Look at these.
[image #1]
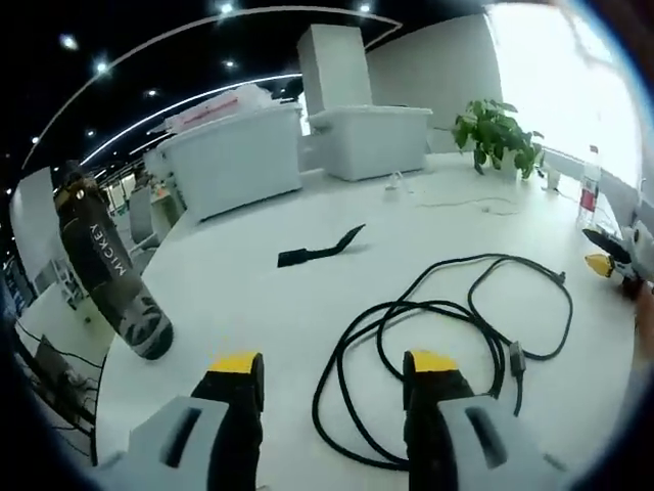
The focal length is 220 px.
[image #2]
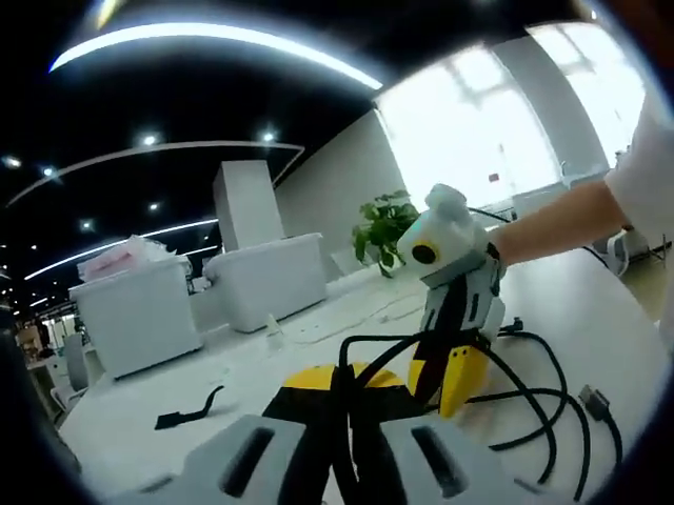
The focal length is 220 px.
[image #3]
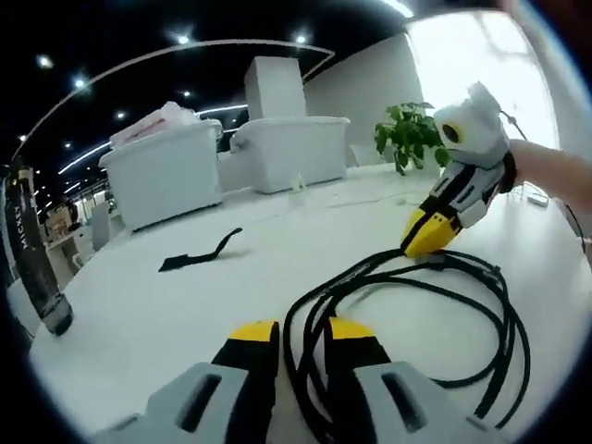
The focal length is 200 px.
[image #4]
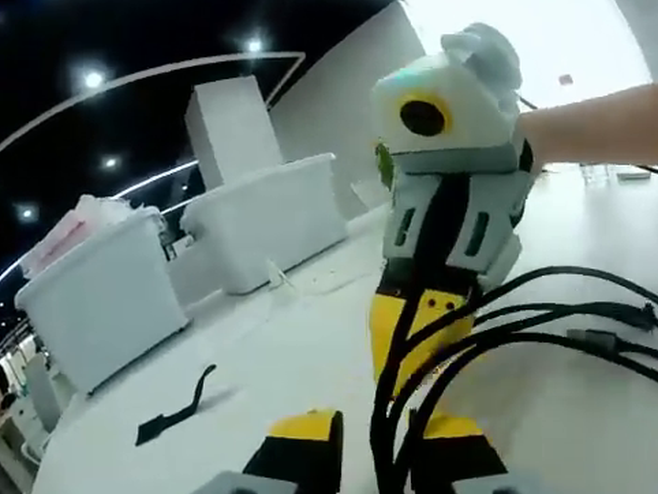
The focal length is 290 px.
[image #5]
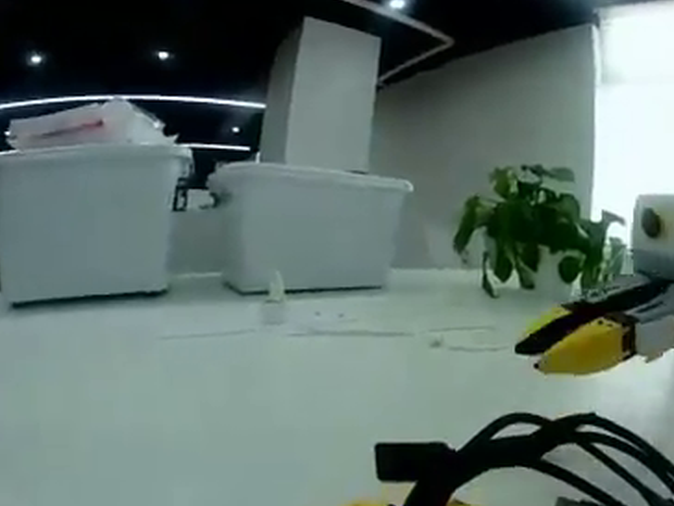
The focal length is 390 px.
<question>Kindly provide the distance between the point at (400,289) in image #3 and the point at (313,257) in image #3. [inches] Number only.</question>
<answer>4.1</answer>
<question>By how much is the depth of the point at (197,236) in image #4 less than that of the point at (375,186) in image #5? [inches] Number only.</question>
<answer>5.6</answer>
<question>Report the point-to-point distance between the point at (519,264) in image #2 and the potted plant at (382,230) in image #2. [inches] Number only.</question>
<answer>19.8</answer>
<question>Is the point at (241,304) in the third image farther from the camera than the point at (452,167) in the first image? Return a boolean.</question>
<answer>false</answer>
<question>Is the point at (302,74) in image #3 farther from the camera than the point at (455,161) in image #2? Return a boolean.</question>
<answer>true</answer>
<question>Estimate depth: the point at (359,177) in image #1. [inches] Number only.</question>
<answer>26.1</answer>
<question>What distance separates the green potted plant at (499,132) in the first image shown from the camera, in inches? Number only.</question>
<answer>21.0</answer>
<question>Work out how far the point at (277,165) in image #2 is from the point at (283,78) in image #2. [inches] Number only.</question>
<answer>78.3</answer>
